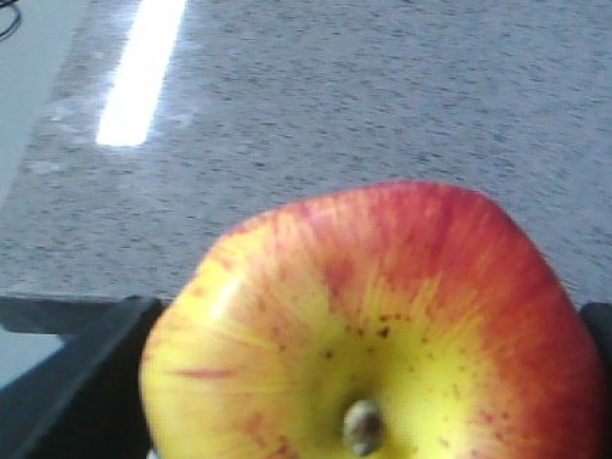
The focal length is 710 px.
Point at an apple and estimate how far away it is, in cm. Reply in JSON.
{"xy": [373, 365], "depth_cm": 9.5}
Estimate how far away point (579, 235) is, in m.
0.351
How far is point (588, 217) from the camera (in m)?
0.358
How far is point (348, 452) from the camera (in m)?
0.092
